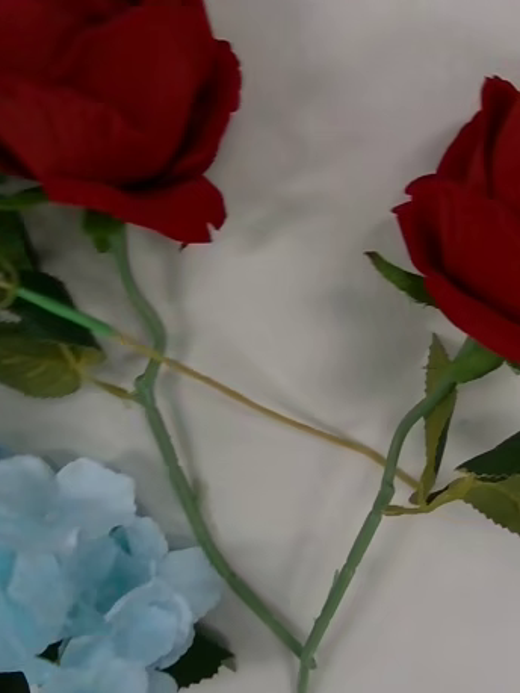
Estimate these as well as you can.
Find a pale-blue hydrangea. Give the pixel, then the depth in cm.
(64, 590), 23.2 cm
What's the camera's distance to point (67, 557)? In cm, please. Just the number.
23.6
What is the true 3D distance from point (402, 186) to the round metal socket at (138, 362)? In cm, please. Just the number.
not in frame
